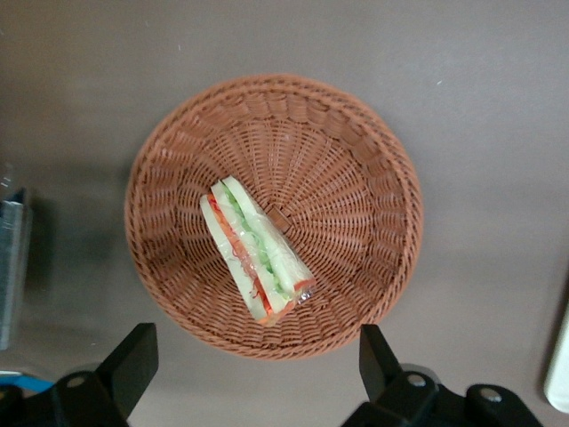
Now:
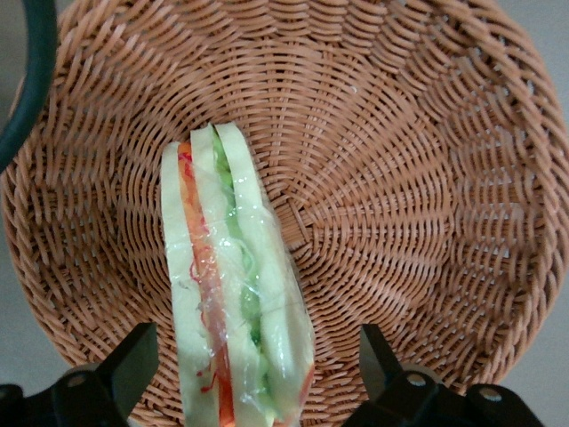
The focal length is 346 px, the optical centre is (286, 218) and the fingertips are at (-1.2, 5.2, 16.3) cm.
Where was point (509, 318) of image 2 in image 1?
[397, 269]
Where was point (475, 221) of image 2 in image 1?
[382, 218]
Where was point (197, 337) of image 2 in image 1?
[244, 277]
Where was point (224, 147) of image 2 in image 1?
[230, 190]
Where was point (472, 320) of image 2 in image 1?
[382, 272]
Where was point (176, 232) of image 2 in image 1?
[220, 238]
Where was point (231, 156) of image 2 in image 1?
[235, 193]
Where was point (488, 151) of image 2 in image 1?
[383, 182]
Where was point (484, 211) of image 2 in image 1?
[385, 212]
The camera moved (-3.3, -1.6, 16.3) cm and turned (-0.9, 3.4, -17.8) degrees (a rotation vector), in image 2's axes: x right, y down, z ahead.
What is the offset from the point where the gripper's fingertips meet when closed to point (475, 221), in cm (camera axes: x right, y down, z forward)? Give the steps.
Match in image 1: (382, 218)
Lens distortion: small
With the camera's turn undone = (382, 218) rotated by (0.9, -3.4, 17.8) degrees = (357, 238)
Disparity in x = 357 - 475 = -118 px
Pixels from centre = 357 - 286 = 71 px
Depth = (focal length · move right - pixels from centre · move ahead) / disparity = (346 · (-3.3) - 71 · 16.3) / (-118) = (-1141.8 - 1157.3) / (-118) = -2299.1 / (-118) = 19.5 cm
Right of the camera = (x - centre x) · depth / focal length = (475 - 286) · 19.5 / 346 = 10.7 cm
Down from the camera = (y - centre y) · depth / focal length = (221 - 218) · 19.5 / 346 = 0.2 cm
From the fingertips = (right, down, depth) - fingertips = (10.7, 0.2, 19.5) - (-1.2, 5.2, 16.3) = (11.9, -5.0, 3.2) cm
Is that point where the fingertips would close? no
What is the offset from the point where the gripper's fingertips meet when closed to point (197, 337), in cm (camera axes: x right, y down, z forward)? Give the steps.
Match in image 1: (244, 277)
Lens distortion: small
With the camera's turn undone = (244, 277) rotated by (0.9, -3.4, 17.8) degrees = (208, 253)
Disparity in y = 253 - 337 = -84 px
Pixels from centre = 253 - 218 = 35 px
Depth = (focal length · move down - pixels from centre · move ahead) / disparity = (346 · (-1.6) - 35 · 16.3) / (-84) = (-553.6 - 570.5) / (-84) = -1124.1 / (-84) = 13.4 cm
Right of the camera = (x - centre x) · depth / focal length = (197 - 286) · 13.4 / 346 = -3.4 cm
Down from the camera = (y - centre y) · depth / focal length = (337 - 218) · 13.4 / 346 = 4.6 cm
From the fingertips = (right, down, depth) - fingertips = (-3.4, 4.6, 13.4) - (-1.2, 5.2, 16.3) = (-2.2, -0.6, -2.9) cm
Is that point where the fingertips would close? maybe
